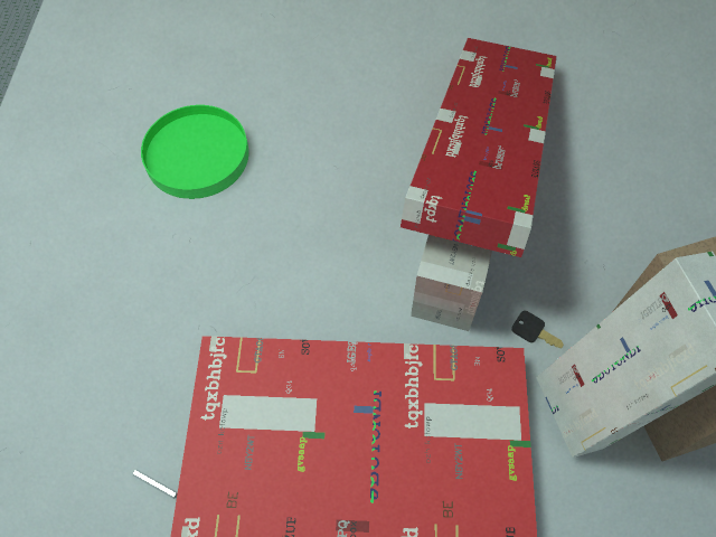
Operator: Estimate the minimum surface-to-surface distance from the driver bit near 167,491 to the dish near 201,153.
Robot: about 22.3 centimeters
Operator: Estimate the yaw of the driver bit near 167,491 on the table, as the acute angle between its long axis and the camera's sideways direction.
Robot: about 27°
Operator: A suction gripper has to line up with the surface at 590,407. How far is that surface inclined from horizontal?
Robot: about 75°
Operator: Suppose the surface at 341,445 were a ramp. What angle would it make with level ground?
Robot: about 0°
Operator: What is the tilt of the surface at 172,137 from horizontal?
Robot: about 0°
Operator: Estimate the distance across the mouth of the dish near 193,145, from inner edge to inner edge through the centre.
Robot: about 8.7 centimeters
